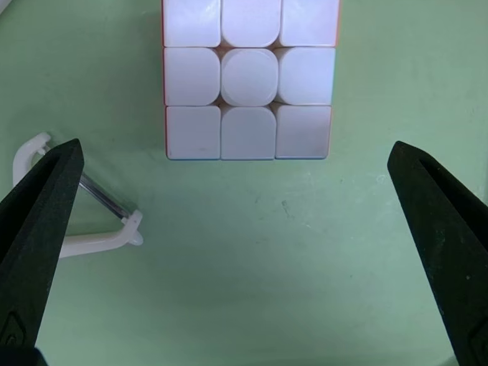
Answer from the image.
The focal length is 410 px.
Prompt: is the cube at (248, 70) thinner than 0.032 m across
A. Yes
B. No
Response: A

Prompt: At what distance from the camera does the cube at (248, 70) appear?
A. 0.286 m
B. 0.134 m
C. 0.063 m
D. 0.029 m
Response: B

